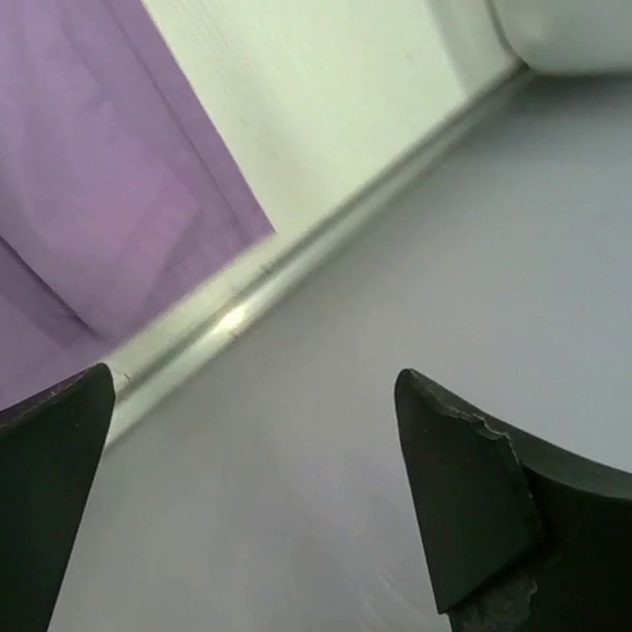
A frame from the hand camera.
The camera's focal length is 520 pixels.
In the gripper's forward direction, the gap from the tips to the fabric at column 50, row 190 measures 0.131 m.
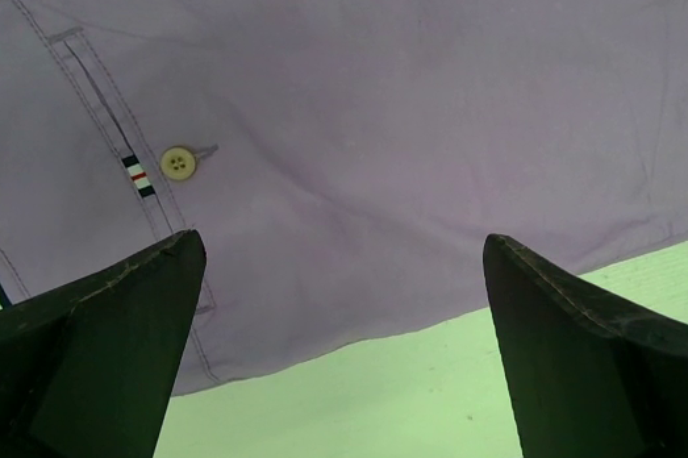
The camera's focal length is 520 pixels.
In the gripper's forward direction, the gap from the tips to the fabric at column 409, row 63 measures 0.114 m.
